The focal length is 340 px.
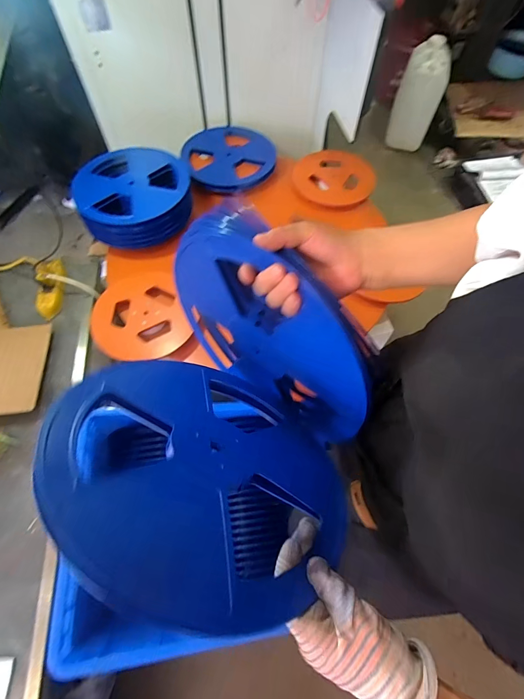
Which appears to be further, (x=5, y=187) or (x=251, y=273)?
(x=5, y=187)

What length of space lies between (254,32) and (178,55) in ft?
0.821

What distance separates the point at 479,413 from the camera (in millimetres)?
235

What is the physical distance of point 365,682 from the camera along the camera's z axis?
25.9cm

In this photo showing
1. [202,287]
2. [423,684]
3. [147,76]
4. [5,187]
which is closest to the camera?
[423,684]

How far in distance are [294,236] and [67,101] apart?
1854 mm

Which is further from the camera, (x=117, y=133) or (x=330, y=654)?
(x=117, y=133)

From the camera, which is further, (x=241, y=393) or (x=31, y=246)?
(x=31, y=246)

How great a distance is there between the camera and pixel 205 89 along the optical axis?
118.7cm

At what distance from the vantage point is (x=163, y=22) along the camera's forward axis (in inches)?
40.33

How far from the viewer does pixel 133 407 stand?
381 millimetres

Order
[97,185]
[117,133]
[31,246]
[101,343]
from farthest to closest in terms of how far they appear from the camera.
[31,246], [117,133], [97,185], [101,343]

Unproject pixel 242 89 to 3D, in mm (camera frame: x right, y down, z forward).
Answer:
(-72, -961, 1266)

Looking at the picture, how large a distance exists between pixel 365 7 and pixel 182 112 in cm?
64.6

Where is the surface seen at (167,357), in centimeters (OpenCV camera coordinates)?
(-23.6, 2.0, 85.2)

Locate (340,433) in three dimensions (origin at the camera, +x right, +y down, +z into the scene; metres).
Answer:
(0.100, 0.107, 0.437)

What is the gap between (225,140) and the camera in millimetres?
1237

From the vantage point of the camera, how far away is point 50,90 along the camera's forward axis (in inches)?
59.51

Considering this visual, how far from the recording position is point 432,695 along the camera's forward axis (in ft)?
0.824

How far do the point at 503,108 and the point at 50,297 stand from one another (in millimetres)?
2510

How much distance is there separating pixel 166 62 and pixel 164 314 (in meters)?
0.860

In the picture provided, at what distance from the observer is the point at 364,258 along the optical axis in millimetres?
344

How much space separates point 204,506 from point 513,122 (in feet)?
8.457
